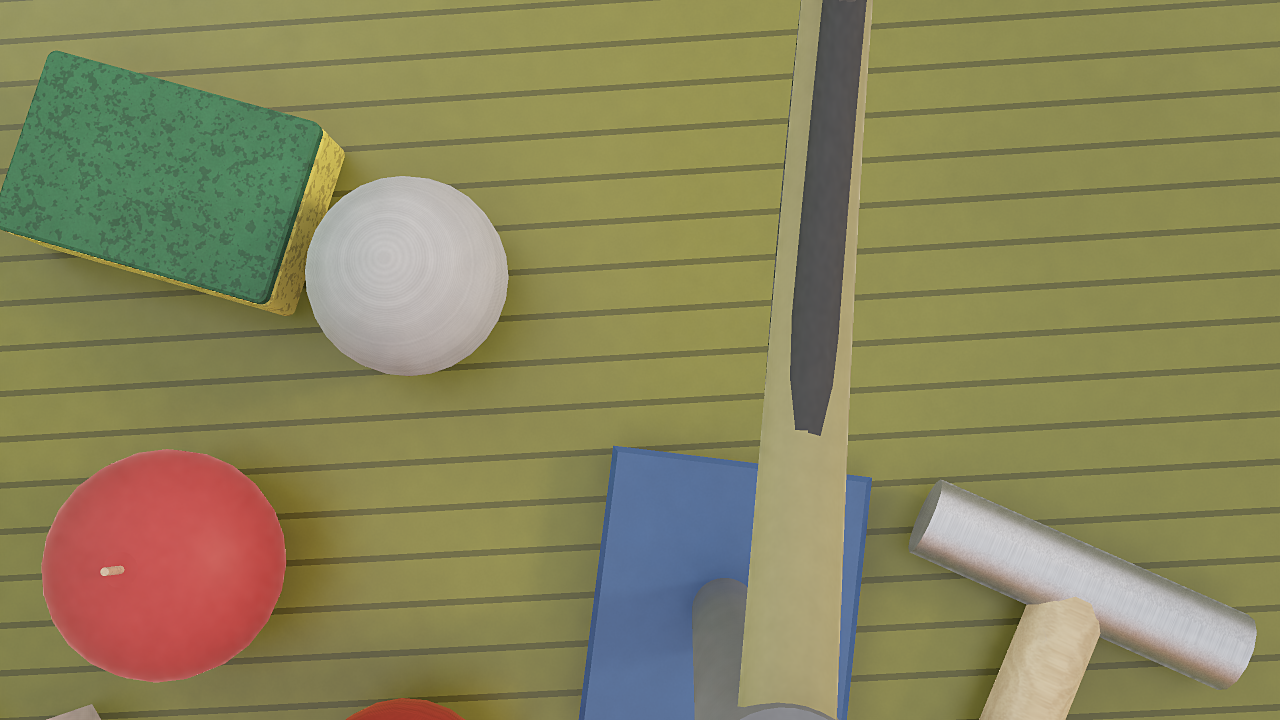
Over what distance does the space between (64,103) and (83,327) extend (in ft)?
0.265

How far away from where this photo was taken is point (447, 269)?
15.50 inches

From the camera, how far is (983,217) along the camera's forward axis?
45.0 cm

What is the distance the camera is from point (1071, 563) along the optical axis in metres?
0.411

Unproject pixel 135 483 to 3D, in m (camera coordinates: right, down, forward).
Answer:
(-0.156, 0.038, 0.390)

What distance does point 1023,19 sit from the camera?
45.8cm

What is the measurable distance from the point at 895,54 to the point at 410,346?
206 millimetres

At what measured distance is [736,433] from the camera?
0.445 m

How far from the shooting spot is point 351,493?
448 millimetres

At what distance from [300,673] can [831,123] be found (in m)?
0.316

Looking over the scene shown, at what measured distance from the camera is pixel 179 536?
38.3 centimetres

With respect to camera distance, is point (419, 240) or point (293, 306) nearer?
point (419, 240)

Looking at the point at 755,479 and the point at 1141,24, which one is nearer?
the point at 755,479

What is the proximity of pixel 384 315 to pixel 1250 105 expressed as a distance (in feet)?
1.030

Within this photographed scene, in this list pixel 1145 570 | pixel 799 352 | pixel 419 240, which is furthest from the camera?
pixel 1145 570

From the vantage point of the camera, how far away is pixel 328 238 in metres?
0.398

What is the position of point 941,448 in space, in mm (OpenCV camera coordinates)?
(106, 31, 442)
